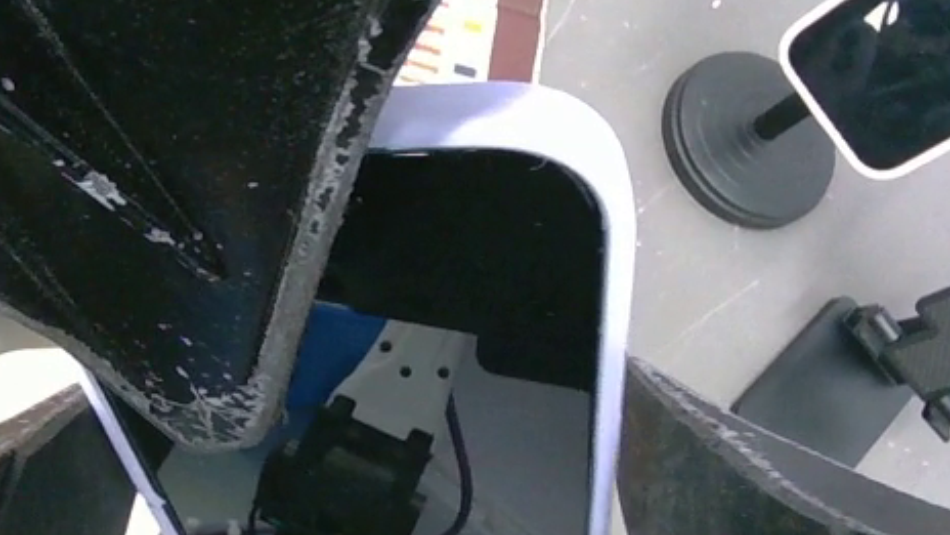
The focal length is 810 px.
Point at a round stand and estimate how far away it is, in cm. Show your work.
Pixel: (756, 183)
Edge pixels: (691, 68), (795, 220)
Size in pixels = √((795 − 691)² + (220 − 68)²) = 184 px
Physical size ≈ 10.9 cm
Depth = focal length × physical size / size in pixels = 810 × 10.9 / 184 = 48.0 cm
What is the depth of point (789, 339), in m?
0.462
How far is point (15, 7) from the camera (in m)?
0.064
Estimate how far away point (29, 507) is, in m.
0.097
